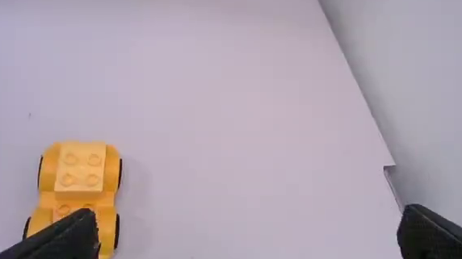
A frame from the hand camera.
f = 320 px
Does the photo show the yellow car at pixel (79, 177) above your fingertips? yes
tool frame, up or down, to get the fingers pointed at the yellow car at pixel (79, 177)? down
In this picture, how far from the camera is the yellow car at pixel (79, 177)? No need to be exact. 9 inches
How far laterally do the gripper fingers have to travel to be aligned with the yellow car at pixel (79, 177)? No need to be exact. left: 5 inches
